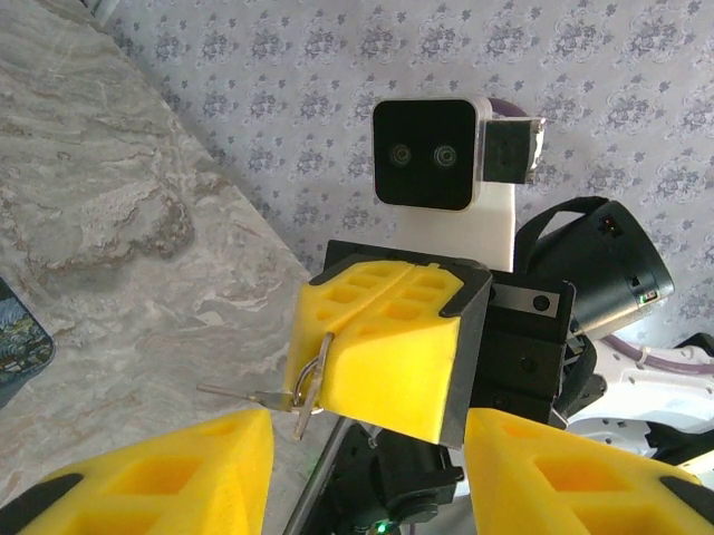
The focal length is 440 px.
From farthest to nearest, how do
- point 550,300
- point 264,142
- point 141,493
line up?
1. point 264,142
2. point 550,300
3. point 141,493

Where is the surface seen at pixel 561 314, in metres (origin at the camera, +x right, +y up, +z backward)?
(0.073, -0.017, -0.160)

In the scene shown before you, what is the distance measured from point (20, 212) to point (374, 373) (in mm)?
436

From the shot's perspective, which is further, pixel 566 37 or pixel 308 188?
pixel 308 188

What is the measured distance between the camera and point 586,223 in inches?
8.67

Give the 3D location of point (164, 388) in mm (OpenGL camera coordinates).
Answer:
(-185, -112, -407)

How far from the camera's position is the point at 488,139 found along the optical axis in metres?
0.159

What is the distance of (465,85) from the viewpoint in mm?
607

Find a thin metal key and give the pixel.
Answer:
(257, 397)

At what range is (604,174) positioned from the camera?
1.959 feet

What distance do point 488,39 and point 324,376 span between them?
608 mm

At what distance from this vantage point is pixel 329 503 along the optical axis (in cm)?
46.4

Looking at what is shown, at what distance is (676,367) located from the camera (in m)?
0.353

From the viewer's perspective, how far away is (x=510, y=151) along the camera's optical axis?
15.7 centimetres

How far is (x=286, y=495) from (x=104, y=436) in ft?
0.614

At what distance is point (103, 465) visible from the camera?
6.7 centimetres

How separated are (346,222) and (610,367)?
0.482 meters

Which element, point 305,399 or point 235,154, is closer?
point 305,399
